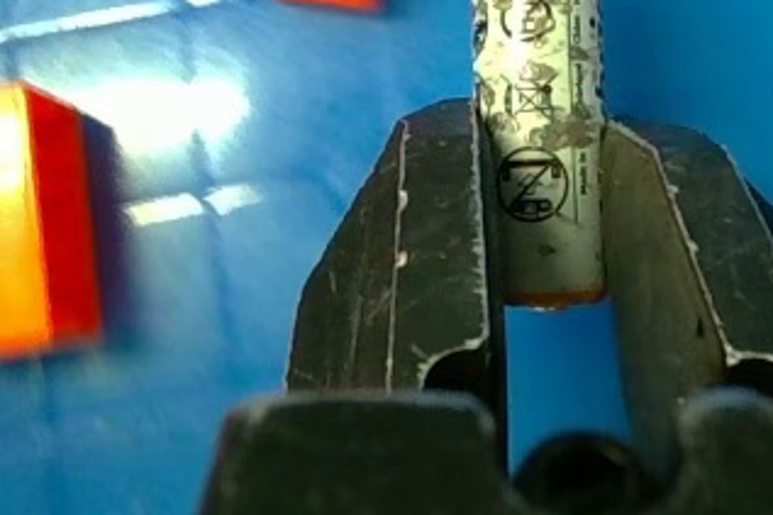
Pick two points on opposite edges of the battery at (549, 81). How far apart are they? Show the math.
Real span ≈ 1.4 cm
Opposite edges: (474, 83), (600, 80)
Apparent span = √((600 - 474)² + (83 - 80)²) = 126 px
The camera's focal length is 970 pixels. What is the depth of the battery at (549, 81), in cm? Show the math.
Distance = focal length · real span / apparent span = 970 · 1.4 / 126 = 10.8 cm
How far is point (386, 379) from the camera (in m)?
0.06
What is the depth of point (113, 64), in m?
0.13
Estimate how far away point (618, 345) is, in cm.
10.4
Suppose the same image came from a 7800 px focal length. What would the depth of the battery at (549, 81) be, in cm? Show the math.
Distance = focal length · real span / apparent span = 7800 · 1.4 / 126 = 86.7 cm
